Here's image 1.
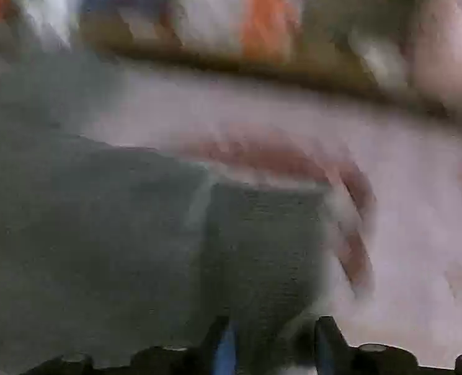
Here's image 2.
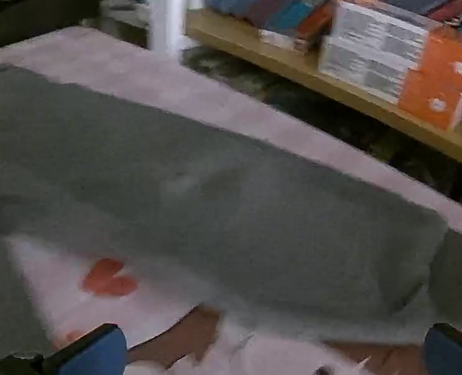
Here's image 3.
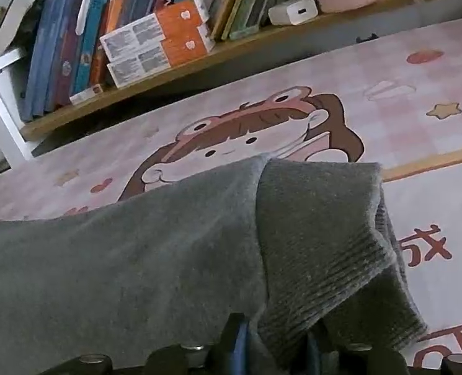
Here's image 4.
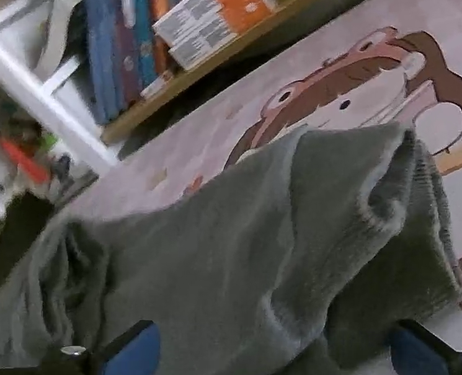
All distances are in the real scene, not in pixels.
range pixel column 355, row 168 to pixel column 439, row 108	11.1 centimetres
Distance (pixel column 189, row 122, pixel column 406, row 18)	29.8 centimetres
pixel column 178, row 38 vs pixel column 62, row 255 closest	pixel column 62, row 255
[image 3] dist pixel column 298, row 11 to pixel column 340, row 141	29.8 centimetres
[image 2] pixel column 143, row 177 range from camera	33.4 centimetres
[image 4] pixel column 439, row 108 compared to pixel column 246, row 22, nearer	pixel column 439, row 108
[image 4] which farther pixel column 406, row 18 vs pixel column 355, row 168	pixel column 406, row 18
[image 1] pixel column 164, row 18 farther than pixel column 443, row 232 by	32.2 centimetres
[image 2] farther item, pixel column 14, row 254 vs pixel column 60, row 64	pixel column 60, row 64
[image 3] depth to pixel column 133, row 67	62.2 centimetres
